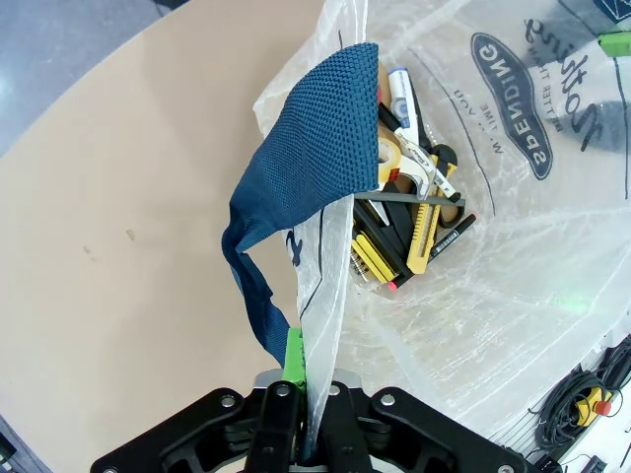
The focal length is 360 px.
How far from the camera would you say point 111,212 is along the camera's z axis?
1.137 feet

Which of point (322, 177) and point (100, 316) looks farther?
point (100, 316)

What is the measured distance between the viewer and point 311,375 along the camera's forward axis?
10.8 centimetres

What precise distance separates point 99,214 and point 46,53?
4.315ft

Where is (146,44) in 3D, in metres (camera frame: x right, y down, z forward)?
(-0.189, -0.221, 0.327)

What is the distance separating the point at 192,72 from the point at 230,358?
320mm

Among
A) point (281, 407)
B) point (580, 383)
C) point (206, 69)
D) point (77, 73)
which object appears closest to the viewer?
point (281, 407)

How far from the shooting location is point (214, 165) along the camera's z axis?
0.358 meters

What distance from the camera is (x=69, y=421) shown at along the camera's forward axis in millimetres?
361

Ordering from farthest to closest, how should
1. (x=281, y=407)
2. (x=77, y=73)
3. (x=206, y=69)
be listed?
1. (x=77, y=73)
2. (x=206, y=69)
3. (x=281, y=407)

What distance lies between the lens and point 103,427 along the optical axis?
0.369 meters

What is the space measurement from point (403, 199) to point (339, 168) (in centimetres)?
25.5

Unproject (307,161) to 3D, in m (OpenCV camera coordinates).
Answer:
(-0.002, -0.023, 0.103)

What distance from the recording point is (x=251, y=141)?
1.183 feet

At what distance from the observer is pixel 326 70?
0.090m

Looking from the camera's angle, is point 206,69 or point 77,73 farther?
point 77,73

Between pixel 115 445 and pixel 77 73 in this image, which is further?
pixel 77 73

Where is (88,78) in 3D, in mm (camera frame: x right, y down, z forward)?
(-260, -187, 321)

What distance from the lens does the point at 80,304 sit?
0.351 meters

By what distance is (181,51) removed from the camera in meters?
0.336

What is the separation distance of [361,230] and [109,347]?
0.319 metres

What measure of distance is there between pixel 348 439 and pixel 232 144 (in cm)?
33.0

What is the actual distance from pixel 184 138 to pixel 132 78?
98 millimetres
